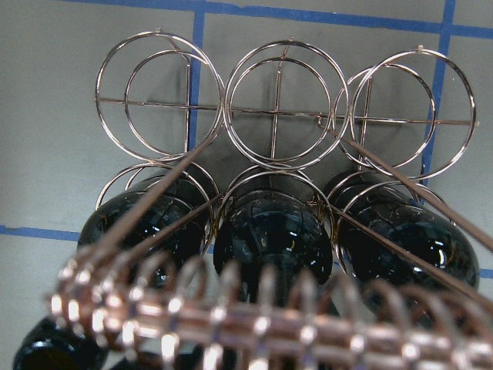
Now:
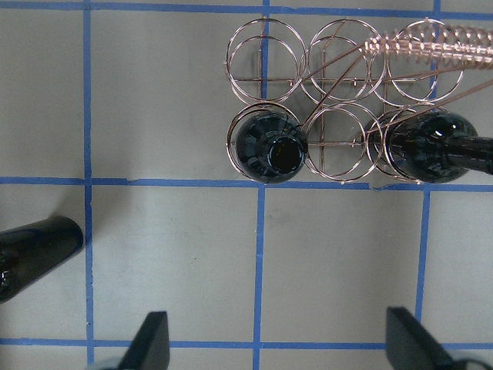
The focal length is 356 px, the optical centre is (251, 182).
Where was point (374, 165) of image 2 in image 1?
hidden
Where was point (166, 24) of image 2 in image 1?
[58, 19]
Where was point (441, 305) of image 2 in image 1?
out of view
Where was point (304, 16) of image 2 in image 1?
[254, 20]
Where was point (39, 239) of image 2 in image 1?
out of view
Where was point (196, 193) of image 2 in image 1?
hidden
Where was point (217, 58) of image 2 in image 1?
[128, 73]
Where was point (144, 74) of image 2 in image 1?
[28, 88]
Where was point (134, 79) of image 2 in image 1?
[14, 94]
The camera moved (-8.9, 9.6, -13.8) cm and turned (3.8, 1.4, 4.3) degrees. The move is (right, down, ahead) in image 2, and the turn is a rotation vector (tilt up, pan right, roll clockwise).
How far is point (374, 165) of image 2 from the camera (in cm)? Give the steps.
Same point in image 1: hidden, so can't triangulate
Depth by eye ≈ 40.9 cm
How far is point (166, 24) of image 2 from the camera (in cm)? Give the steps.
Same point in image 1: (58, 19)
Lens distortion: small
Without the rotation = (58, 19) rotated by (-3.8, -1.4, -4.3) degrees = (41, 60)
Shift in x = 41 − 166 = -125 px
Pixels from centre = 41 − 251 = -210 px
Depth = (focal length × move right − pixels from centre × move ahead) / shift = (356 × (-8.9) − (-210) × (-13.8)) / (-125) = (-3168.4 − 2898) / (-125) = -6066.4 / (-125) = 48.5 cm
